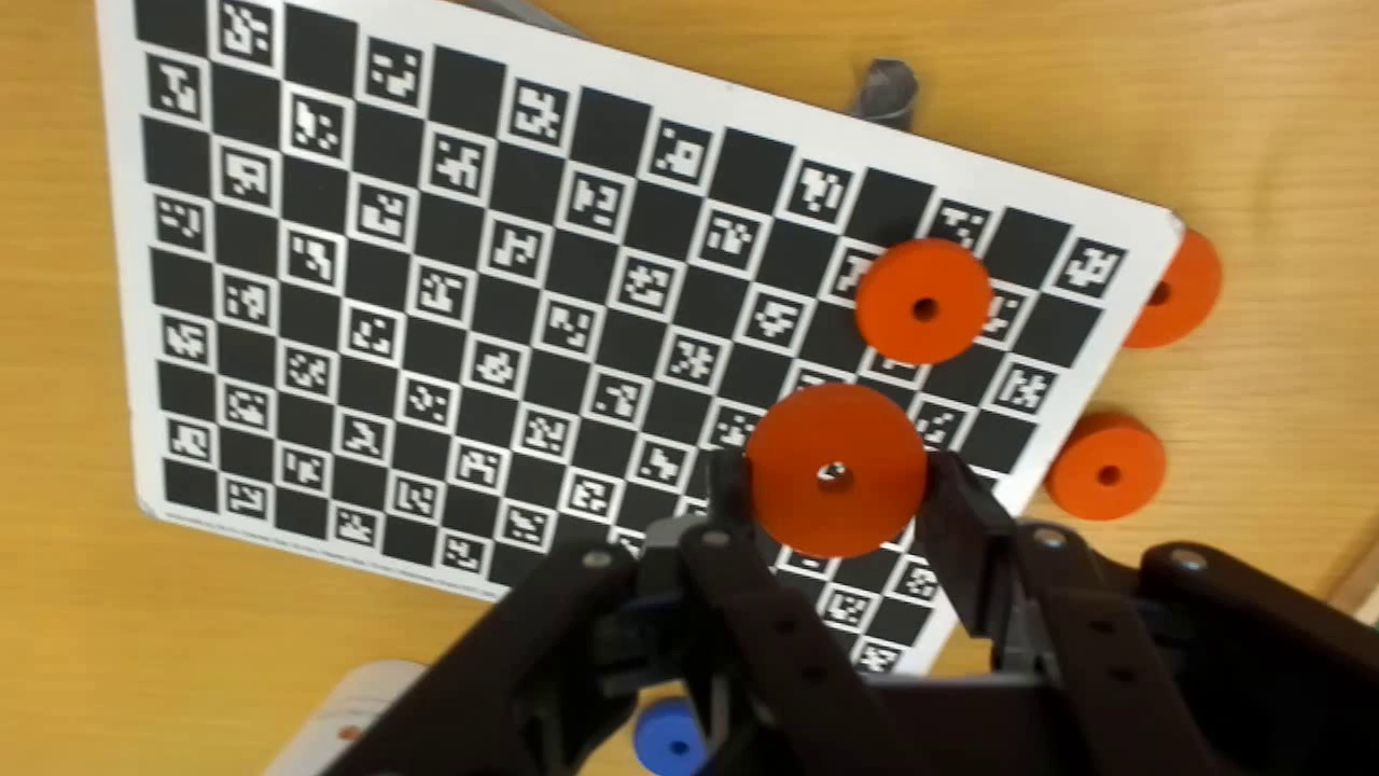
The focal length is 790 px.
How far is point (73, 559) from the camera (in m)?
0.31
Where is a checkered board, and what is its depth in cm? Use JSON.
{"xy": [500, 246], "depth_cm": 23.5}
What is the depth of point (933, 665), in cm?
30.9
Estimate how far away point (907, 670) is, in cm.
30.0
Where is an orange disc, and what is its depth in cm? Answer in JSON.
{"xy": [835, 448], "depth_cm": 16.0}
